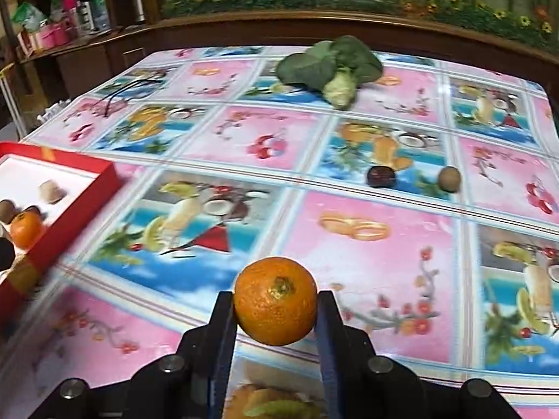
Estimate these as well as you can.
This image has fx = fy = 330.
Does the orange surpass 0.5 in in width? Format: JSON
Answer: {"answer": true}
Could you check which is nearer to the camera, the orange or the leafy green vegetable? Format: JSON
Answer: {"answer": "orange"}
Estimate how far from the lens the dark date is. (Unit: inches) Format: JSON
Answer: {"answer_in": 10.3}
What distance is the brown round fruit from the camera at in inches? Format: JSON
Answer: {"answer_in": 10.0}
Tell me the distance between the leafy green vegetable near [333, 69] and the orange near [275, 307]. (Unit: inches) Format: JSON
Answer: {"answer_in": 13.6}
